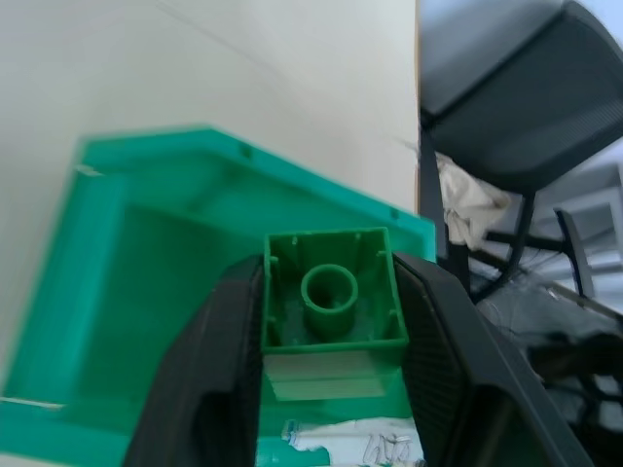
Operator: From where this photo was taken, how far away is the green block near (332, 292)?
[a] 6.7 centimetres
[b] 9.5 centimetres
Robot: [b]
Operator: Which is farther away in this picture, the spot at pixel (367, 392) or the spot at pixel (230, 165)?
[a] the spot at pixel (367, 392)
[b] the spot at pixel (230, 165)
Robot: [b]
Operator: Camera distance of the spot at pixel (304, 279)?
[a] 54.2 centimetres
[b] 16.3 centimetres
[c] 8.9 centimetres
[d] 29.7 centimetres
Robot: [c]
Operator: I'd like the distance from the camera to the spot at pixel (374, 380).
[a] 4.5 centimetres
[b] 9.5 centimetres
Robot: [b]
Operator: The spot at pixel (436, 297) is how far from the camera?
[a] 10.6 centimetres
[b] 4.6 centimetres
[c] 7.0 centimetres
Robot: [c]
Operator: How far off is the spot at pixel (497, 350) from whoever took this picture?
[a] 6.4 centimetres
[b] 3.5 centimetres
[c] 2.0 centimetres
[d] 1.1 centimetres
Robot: [a]
